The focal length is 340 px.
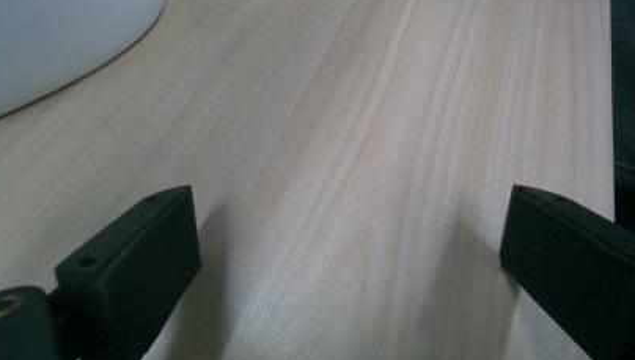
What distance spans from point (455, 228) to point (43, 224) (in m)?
0.127

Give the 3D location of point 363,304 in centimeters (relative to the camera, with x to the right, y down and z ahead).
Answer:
(1.3, 3.4, 9.4)

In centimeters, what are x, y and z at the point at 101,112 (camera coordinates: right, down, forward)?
(-7.9, -2.5, 12.4)

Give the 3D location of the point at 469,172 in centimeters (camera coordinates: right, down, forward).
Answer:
(5.1, -0.3, 11.5)

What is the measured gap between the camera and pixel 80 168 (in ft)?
0.371

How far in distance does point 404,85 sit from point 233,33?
0.075 meters

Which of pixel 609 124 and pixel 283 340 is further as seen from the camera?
pixel 609 124

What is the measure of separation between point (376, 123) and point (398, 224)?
3.9cm

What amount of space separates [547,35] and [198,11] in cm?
15.3

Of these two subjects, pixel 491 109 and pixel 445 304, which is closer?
pixel 445 304

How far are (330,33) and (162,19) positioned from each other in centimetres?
7.4

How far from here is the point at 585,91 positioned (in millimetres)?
131

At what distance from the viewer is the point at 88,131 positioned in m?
0.120

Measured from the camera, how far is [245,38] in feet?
0.469

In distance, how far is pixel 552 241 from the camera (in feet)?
0.226

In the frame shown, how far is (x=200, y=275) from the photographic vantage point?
0.320 feet

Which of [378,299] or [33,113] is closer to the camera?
[378,299]

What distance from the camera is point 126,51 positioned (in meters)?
0.139

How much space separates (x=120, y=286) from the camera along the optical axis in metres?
0.058

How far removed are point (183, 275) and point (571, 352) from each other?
0.332 feet

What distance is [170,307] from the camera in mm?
73
